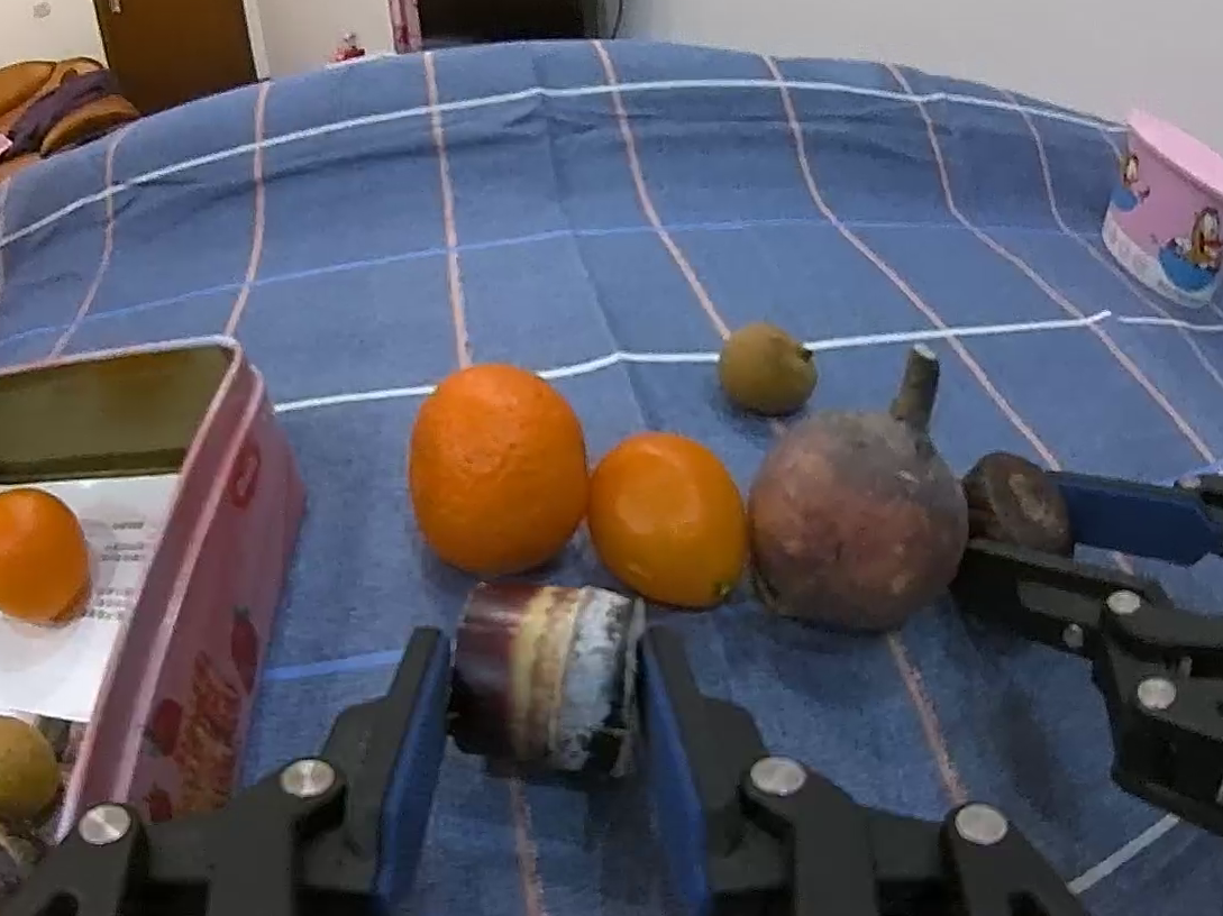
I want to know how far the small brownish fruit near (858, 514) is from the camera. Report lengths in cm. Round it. 12 centimetres.
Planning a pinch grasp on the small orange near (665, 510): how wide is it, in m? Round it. 0.03 metres.
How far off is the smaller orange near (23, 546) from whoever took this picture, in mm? 137 millimetres.
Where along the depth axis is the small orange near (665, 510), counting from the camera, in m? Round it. 0.14 metres.
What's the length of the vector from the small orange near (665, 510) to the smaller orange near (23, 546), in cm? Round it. 16 centimetres.
